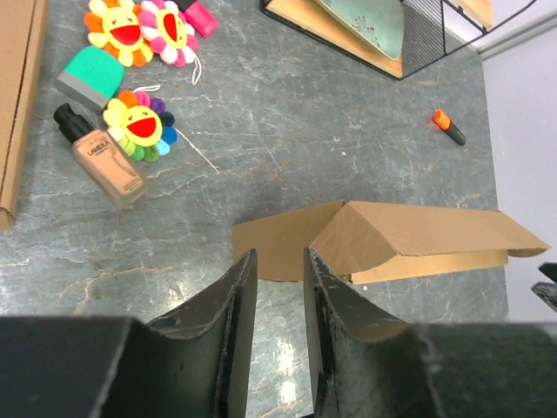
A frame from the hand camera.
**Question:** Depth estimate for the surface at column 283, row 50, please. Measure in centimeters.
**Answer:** 47.4

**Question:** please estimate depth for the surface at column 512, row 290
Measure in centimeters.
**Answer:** 77.6

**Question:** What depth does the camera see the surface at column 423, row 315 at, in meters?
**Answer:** 0.577

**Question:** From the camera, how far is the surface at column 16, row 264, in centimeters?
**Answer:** 27.9

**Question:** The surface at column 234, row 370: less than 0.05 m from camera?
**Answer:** No.

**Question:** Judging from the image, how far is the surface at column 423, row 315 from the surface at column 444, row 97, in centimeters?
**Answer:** 44.9

